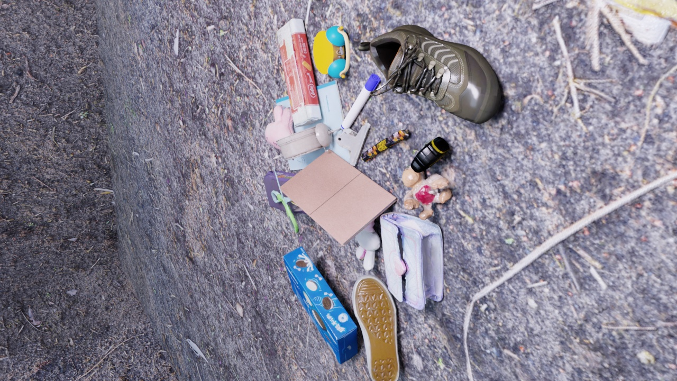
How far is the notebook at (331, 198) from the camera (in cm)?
97.8
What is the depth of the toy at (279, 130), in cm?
116.1
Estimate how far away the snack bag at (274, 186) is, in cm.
121.2
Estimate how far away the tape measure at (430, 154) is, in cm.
80.0
